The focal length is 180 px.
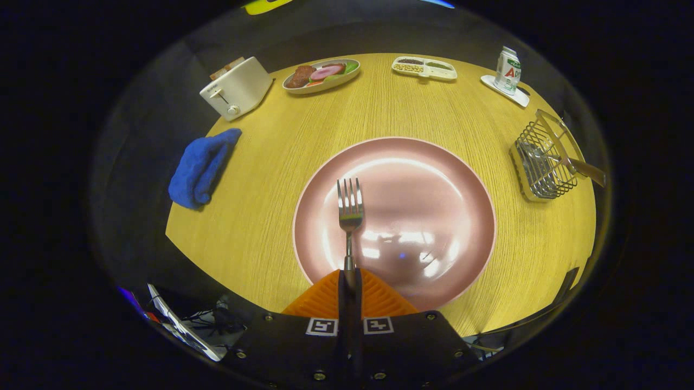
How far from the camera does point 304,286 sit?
6.67 inches

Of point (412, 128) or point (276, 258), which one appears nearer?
point (276, 258)

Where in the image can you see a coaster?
(499, 88)

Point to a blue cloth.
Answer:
[201, 167]

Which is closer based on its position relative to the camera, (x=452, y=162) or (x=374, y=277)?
(x=374, y=277)

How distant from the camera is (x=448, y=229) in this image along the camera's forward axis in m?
0.16

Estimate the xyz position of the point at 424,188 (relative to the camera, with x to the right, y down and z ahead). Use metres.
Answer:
(0.078, -0.012, 0.177)

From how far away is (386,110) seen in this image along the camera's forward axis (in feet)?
0.81

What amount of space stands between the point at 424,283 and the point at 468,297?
0.209ft

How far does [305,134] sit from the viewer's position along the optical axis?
255 millimetres

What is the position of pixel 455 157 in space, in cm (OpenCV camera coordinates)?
(11.2, -5.0, 16.0)

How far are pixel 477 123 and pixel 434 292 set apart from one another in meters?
0.29

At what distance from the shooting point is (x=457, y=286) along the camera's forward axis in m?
0.12

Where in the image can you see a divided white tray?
[423,67]

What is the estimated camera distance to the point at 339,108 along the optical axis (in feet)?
0.88

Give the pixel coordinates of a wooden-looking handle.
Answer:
[580,167]

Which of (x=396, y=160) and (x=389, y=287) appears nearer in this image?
(x=389, y=287)

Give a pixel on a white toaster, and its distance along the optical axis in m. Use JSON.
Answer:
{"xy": [236, 87], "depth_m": 0.243}

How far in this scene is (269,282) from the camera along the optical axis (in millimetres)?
177

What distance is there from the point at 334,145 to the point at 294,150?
0.06 metres

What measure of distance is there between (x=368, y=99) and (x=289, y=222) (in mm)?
271

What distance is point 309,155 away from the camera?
235 millimetres

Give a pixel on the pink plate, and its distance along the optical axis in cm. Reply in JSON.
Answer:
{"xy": [434, 179], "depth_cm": 17.7}
